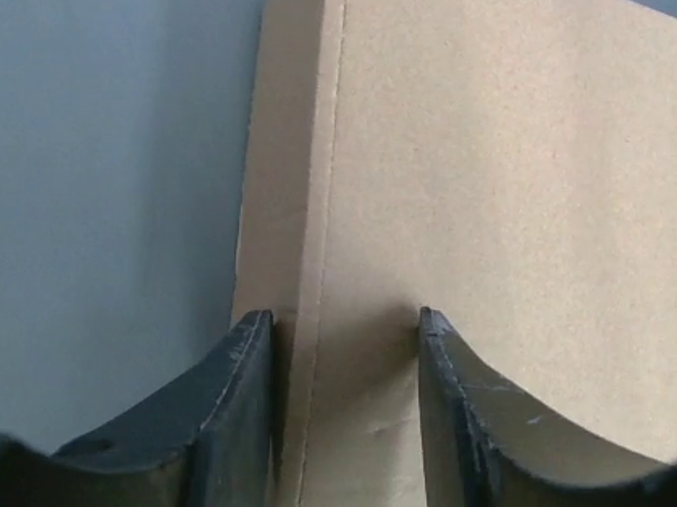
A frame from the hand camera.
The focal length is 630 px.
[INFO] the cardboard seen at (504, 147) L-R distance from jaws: Right by 41 mm
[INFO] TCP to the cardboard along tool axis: 44 mm
